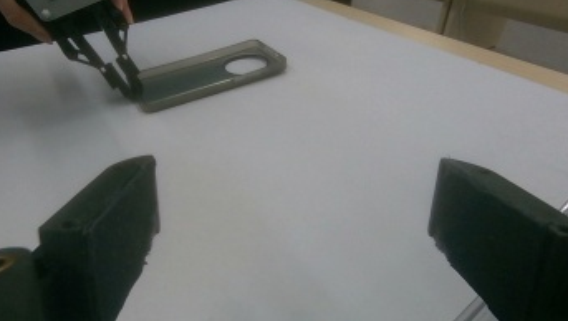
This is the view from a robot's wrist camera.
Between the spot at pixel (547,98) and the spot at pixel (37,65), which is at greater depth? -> the spot at pixel (37,65)
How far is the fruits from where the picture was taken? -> I don't see any fruits in this image.
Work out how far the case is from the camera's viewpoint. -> approximately 0.389 meters
